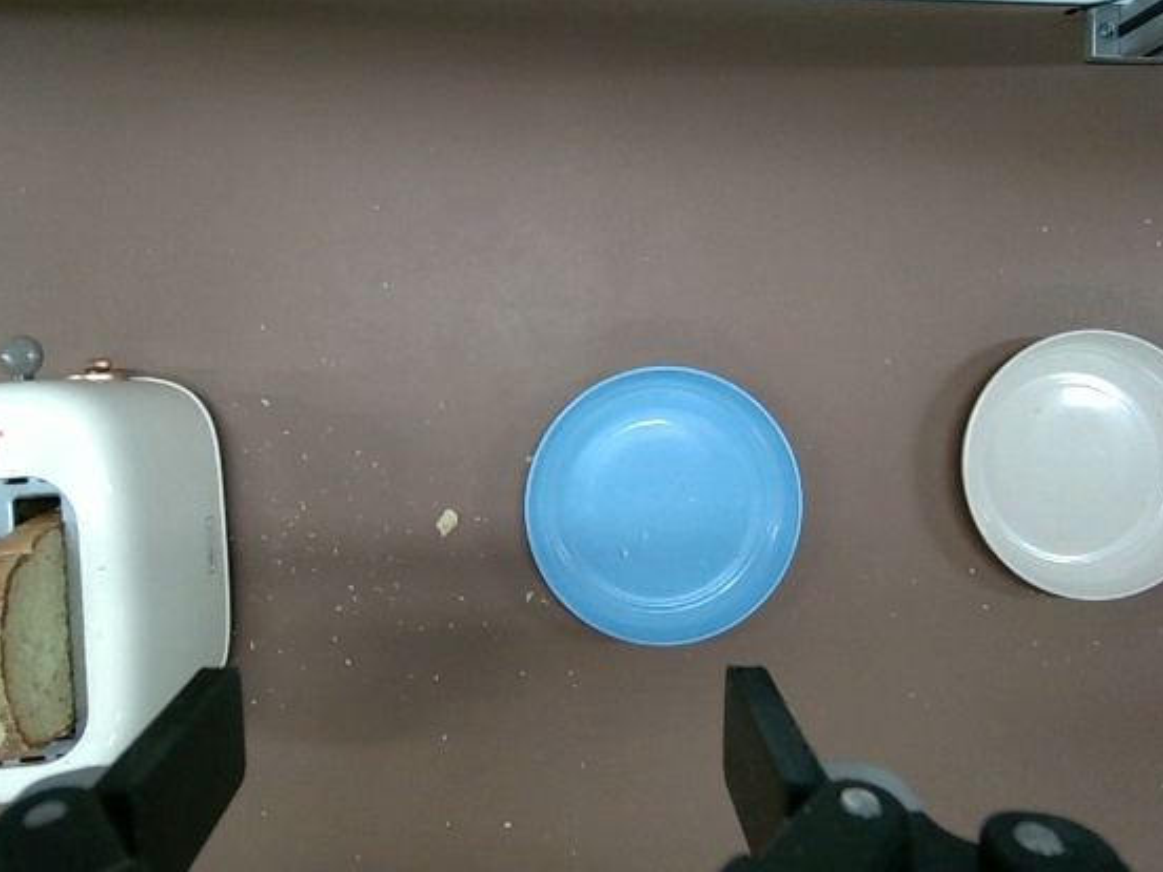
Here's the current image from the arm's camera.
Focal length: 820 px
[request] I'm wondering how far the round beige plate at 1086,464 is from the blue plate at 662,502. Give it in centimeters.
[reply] 32.3 cm
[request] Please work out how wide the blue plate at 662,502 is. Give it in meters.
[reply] 0.199 m
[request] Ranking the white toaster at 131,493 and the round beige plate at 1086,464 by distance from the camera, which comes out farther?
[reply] the round beige plate
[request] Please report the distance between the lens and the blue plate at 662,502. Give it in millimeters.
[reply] 595 mm
